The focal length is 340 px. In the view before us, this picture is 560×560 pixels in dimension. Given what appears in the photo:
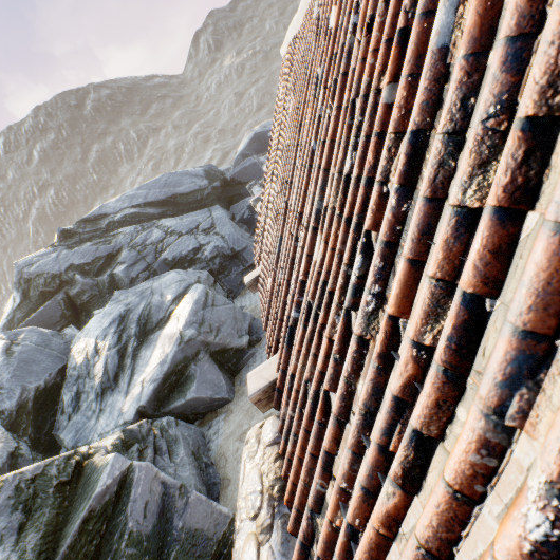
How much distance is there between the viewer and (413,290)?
1.21 meters

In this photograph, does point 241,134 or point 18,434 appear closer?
point 18,434

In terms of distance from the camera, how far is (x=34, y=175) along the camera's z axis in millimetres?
80706

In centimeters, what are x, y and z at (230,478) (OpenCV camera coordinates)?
(-101, 411, 722)

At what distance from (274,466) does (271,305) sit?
2147mm

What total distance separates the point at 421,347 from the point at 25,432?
11.8 meters

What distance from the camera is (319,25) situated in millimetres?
3275

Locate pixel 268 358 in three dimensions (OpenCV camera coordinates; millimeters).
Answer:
(-122, 895, 3918)

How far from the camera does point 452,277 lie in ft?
3.27

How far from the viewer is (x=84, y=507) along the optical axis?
478 cm

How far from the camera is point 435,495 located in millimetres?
886

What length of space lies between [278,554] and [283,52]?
7.70 m

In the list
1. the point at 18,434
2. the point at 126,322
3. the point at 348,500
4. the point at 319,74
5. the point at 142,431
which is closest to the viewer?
the point at 348,500

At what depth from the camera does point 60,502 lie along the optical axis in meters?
5.14

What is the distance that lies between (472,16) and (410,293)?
875 mm

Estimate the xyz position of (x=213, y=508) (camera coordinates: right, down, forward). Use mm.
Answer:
(-1057, 3681, 5620)

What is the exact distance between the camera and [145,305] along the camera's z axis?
12.4m

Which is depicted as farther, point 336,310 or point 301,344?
point 301,344

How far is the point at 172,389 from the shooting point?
934 cm

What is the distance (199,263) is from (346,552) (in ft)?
49.5

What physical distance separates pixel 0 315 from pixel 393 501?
288 ft

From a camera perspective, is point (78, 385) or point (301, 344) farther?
point (78, 385)

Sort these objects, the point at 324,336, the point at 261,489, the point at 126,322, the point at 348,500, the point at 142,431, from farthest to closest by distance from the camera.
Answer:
1. the point at 126,322
2. the point at 142,431
3. the point at 261,489
4. the point at 324,336
5. the point at 348,500
